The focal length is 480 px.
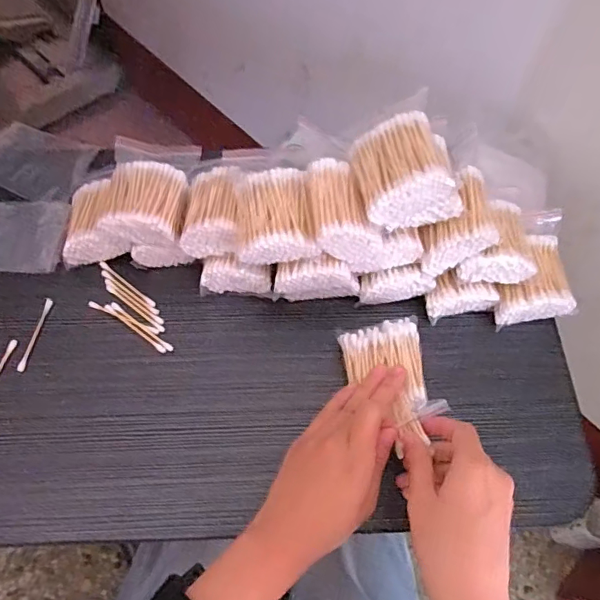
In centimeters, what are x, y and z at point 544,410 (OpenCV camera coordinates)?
(20.3, 9.6, 39.7)

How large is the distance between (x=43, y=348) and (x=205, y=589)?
0.25m

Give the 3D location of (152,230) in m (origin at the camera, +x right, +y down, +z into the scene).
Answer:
(-0.121, -0.052, 0.408)

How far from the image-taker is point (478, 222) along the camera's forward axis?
389 millimetres

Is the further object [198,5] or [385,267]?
[198,5]

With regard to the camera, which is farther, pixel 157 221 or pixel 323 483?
pixel 157 221

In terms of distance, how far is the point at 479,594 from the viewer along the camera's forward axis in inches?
9.89

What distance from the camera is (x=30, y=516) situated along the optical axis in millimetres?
346

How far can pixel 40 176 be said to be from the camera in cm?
53.4

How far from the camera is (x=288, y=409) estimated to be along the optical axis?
40.0cm

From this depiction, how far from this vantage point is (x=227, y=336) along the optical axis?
1.420ft

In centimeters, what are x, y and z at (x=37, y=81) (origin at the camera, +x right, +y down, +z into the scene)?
(-67.1, -53.5, 133.3)

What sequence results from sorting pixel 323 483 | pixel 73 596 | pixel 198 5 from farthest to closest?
1. pixel 198 5
2. pixel 73 596
3. pixel 323 483

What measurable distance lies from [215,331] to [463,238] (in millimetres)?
219

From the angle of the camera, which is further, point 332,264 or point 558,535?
point 558,535

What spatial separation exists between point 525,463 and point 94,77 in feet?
4.44

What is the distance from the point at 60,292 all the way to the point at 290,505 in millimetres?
285

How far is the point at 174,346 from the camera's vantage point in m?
0.42

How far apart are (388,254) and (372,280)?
3.0cm

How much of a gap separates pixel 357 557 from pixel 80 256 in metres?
0.39

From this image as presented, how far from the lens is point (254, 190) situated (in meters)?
0.40

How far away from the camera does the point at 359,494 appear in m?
0.31

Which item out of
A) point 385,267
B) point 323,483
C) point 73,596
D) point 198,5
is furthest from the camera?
point 198,5
